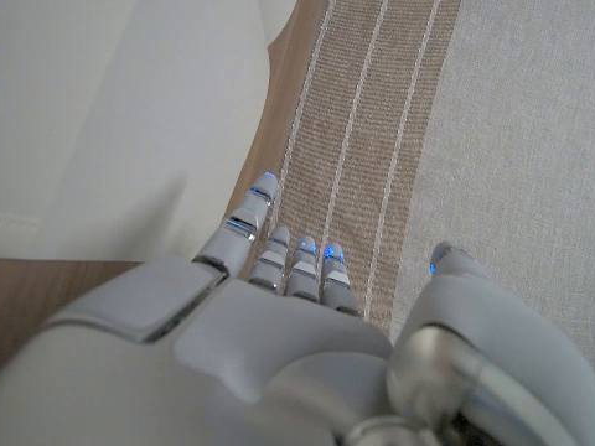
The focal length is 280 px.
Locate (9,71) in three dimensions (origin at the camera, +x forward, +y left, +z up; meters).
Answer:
(0.102, 0.091, 0.045)

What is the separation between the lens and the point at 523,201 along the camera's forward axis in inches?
21.43

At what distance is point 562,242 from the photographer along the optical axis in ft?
1.747

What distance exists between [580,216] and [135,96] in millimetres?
796

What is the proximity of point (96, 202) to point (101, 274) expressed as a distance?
39 mm

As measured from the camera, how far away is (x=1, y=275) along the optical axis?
11.6cm

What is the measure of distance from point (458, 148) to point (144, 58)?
1.932ft

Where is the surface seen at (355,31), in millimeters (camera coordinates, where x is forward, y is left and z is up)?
(591, -126, 375)

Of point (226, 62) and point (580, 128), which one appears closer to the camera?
point (226, 62)

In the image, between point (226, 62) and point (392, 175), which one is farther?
point (392, 175)

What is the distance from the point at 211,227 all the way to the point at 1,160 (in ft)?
0.634

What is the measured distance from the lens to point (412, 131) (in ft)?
1.861

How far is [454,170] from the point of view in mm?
556

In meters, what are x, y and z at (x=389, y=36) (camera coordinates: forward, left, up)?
(0.589, -0.201, 0.370)

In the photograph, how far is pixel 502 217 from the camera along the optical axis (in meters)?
0.543

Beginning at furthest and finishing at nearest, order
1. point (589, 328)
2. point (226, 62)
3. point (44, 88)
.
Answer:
point (589, 328)
point (226, 62)
point (44, 88)

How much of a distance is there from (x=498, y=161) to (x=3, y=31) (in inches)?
27.47

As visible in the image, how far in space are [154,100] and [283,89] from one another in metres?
0.298

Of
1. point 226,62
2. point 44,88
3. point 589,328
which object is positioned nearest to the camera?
point 44,88

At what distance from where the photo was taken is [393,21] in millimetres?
592

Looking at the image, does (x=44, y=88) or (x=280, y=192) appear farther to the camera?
(x=280, y=192)

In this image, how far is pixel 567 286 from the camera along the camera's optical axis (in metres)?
0.522

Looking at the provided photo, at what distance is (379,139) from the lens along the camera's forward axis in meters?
0.567
